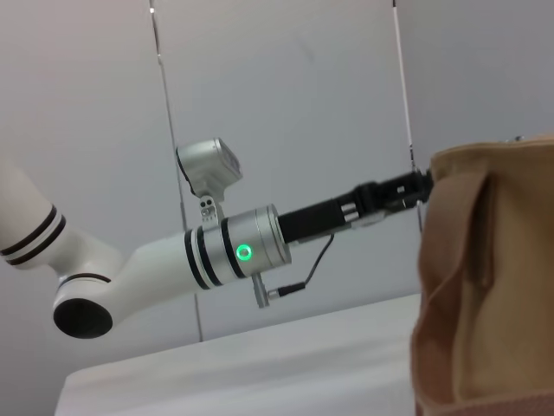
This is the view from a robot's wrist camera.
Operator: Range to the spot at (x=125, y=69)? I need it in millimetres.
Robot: Close to 779 millimetres.
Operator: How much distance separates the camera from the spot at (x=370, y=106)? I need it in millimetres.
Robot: Close to 873 millimetres.
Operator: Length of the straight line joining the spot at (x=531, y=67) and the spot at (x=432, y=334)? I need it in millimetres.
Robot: I'd say 502 millimetres.
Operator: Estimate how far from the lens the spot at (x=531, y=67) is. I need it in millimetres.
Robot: Roughly 692 millimetres.
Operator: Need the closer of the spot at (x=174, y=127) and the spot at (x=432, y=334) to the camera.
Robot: Looks like the spot at (x=432, y=334).
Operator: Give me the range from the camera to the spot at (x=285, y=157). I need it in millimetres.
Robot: Approximately 844 millimetres.
